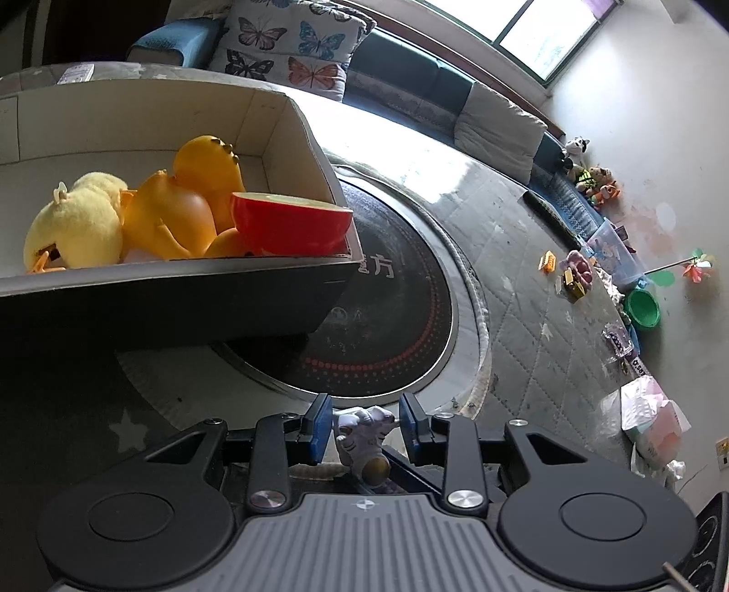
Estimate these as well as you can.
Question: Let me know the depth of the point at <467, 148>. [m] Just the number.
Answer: 1.65

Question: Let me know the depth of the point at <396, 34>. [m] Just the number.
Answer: 1.45

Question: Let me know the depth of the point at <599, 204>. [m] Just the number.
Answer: 1.78

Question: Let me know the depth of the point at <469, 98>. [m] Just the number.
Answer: 1.53

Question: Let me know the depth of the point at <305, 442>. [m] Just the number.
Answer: 0.10

